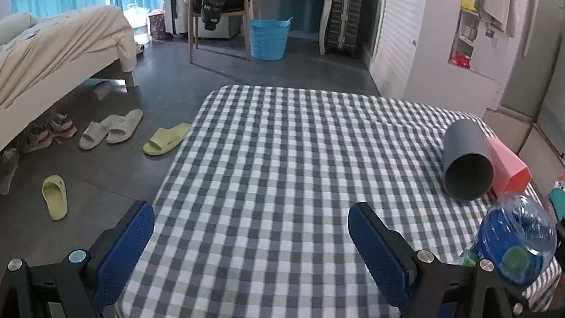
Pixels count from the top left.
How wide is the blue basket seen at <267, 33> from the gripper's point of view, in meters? roughly 0.299 meters
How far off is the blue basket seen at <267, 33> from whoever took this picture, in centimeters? roughly 186.8 centimeters
